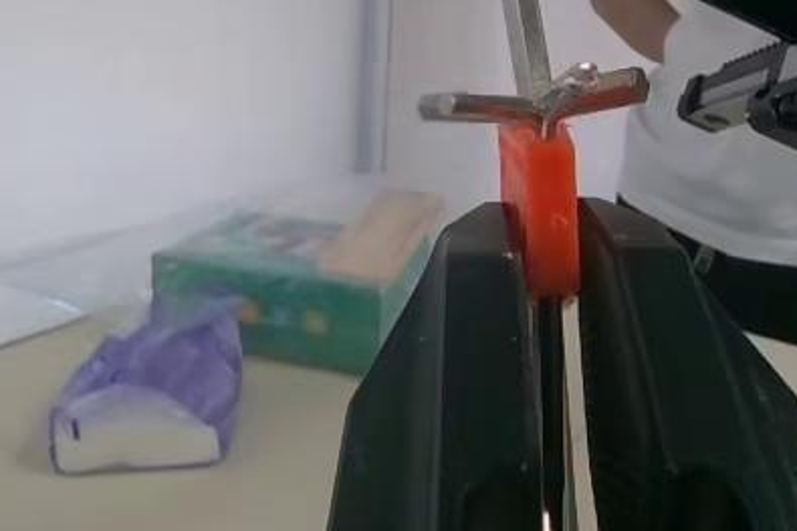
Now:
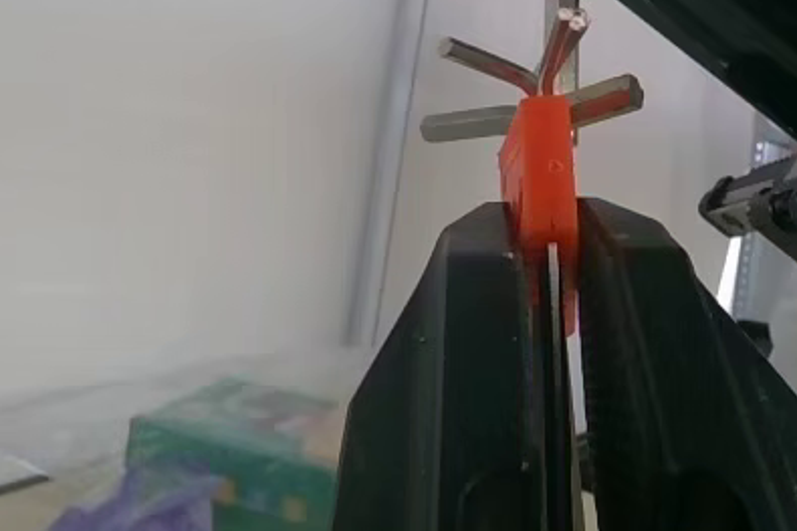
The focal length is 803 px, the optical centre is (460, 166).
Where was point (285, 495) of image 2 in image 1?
[306, 310]
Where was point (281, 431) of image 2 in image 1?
[296, 253]
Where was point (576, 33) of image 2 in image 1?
moved
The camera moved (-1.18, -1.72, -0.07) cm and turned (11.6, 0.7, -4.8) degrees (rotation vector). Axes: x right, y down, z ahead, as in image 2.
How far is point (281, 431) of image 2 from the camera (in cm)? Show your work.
Match in image 1: (296, 253)
Lens distortion: small
Without the rotation = (296, 253) rotated by (-11.6, -0.7, 4.8) degrees = (265, 408)
Parallax in y = 408 − 431 = -23 px
Pixels from centre = 408 − 166 = 242 px
Depth = (focal length × move down − pixels from centre × move ahead) ÷ parallax = (803 × (-1.72) − 242 × (-0.07)) ÷ (-23) = (-1381.16 − (-16.94)) ÷ (-23) = -1364.22 ÷ (-23) = 59.3 cm
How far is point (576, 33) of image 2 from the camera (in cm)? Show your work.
Match in image 1: it moved, so can't triangulate
Depth by eye ≈ 9.9 cm
